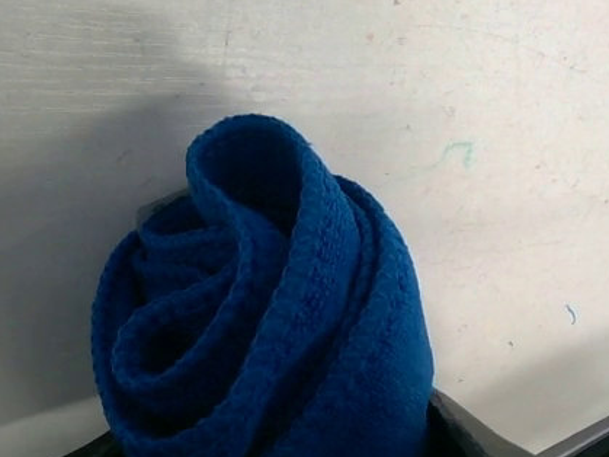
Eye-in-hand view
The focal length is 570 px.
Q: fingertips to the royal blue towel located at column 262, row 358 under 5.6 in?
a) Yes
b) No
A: a) Yes
